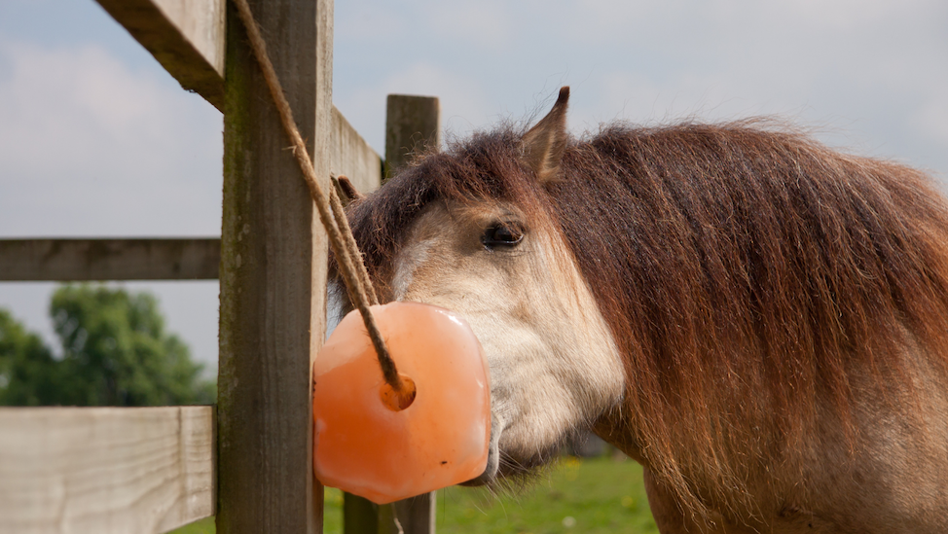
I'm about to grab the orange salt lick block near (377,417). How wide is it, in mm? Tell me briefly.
Around 175 mm across.
